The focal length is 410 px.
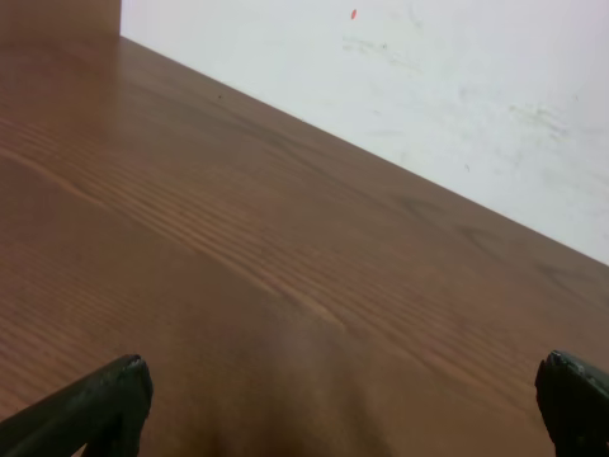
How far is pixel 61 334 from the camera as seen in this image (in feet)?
0.87

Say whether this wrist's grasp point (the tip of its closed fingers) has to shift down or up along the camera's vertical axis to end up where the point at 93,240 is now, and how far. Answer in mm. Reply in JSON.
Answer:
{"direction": "up", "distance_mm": 25}

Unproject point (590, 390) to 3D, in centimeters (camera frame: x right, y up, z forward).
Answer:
(5.3, -3.0, 7.2)

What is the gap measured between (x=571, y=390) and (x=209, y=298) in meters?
0.27

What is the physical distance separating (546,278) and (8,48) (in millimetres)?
721

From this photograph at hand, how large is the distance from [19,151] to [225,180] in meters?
0.18

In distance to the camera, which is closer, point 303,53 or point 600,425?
point 600,425

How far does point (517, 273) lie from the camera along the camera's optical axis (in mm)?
475

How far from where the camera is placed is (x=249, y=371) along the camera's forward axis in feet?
0.92

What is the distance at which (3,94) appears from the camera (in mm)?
456

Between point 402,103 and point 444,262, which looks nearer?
point 444,262

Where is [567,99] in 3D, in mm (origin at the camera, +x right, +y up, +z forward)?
(336, 165, 493)

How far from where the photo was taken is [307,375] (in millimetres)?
289

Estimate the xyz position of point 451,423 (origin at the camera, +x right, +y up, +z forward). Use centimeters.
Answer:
(10.6, -14.1, 28.8)

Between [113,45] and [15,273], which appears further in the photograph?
[113,45]

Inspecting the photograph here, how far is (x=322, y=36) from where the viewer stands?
57.4 centimetres

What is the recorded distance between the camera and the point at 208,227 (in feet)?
1.25

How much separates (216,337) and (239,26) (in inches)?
19.32

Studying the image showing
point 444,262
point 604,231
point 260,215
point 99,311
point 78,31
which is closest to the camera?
point 99,311

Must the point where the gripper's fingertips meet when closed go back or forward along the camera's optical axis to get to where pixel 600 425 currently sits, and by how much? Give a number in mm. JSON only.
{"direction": "back", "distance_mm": 25}

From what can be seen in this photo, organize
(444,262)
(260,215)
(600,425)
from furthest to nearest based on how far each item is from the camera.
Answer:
(444,262)
(260,215)
(600,425)

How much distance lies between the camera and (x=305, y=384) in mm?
283

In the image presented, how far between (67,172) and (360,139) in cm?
38.8

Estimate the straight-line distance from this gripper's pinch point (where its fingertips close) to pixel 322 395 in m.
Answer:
0.20

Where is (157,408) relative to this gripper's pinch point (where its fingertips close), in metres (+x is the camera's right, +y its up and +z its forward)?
(-0.092, -0.070, 0.150)

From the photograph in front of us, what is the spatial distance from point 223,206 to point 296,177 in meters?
0.12

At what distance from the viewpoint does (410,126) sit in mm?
586
